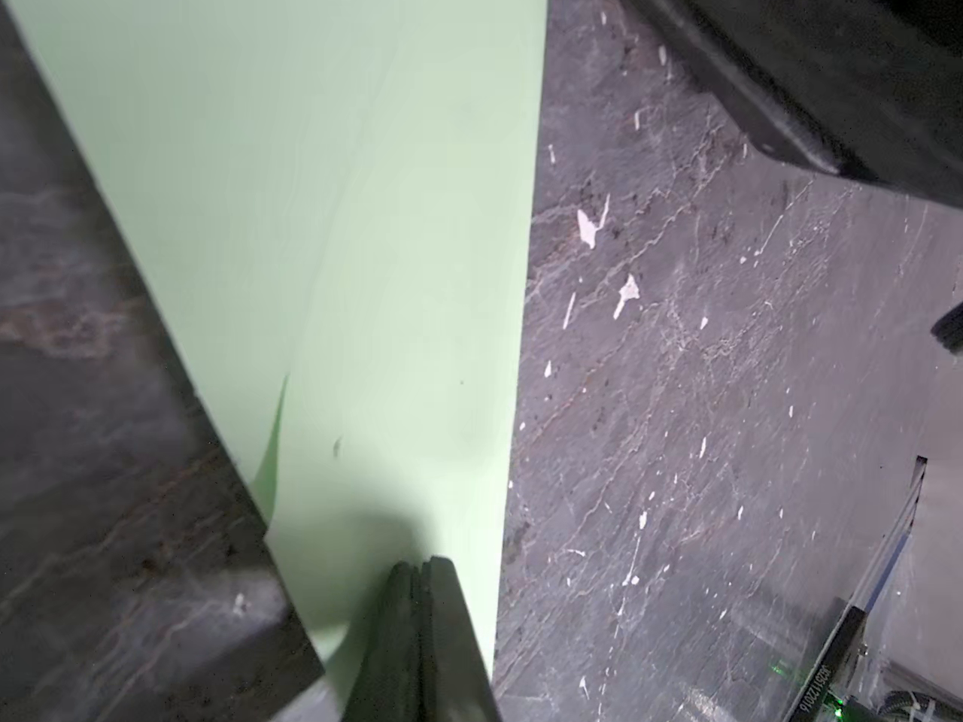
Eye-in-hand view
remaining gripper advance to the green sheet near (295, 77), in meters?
0.011 meters
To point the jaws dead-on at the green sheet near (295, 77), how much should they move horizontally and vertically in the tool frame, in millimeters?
left: 16 millimeters / up: 83 millimeters
